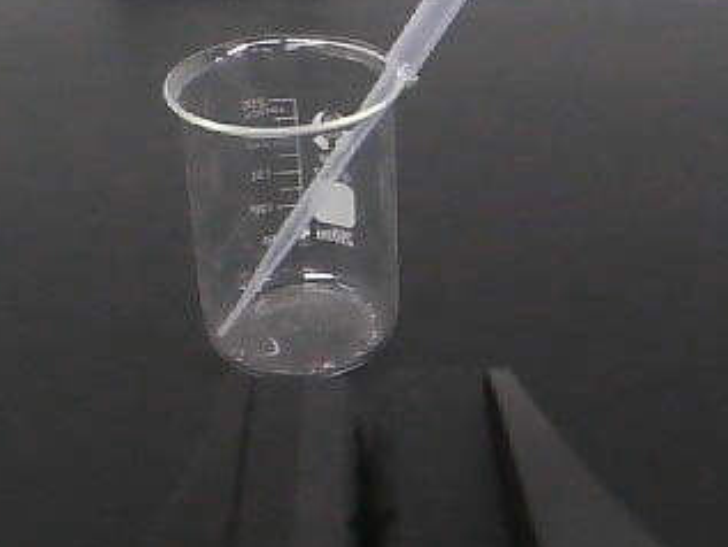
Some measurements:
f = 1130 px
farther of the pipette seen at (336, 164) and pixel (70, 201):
pixel (70, 201)
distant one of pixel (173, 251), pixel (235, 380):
pixel (173, 251)
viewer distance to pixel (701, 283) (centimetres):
42.0
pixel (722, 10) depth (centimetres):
65.5
